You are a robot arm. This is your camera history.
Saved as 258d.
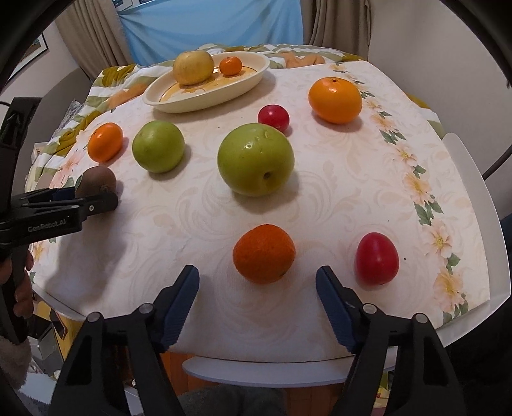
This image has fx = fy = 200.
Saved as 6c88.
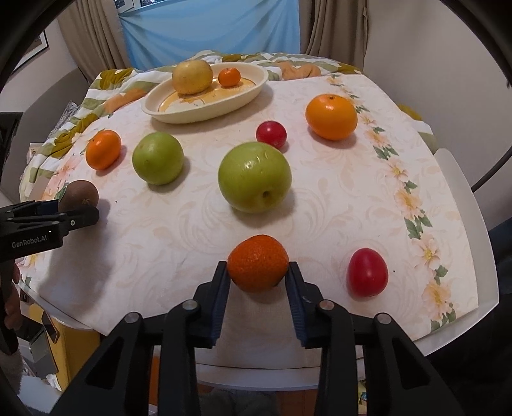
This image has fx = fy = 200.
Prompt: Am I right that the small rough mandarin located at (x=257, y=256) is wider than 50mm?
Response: No.

